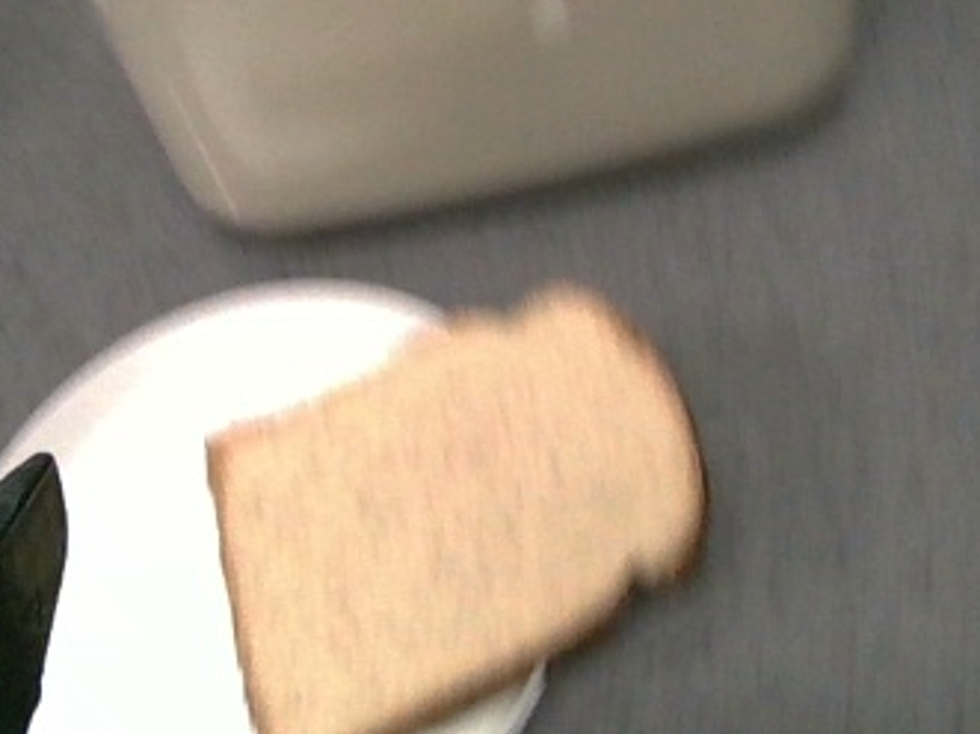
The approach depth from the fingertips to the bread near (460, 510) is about 161 millimeters.
